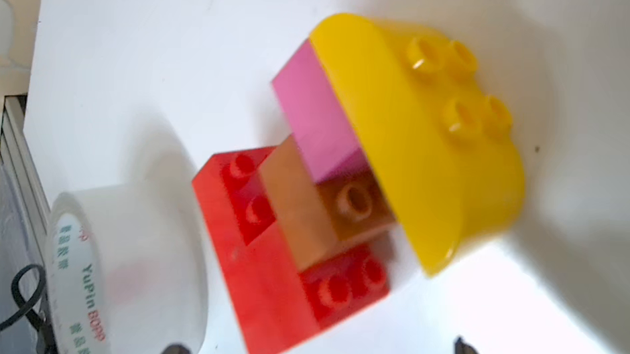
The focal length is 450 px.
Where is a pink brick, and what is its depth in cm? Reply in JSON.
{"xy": [318, 116], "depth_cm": 10.9}
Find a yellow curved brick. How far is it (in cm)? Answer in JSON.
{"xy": [425, 143], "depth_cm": 9.1}
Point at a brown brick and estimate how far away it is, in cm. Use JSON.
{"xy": [321, 213], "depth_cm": 11.2}
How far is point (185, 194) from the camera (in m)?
0.210
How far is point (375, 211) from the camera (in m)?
0.117
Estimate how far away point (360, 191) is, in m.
0.115
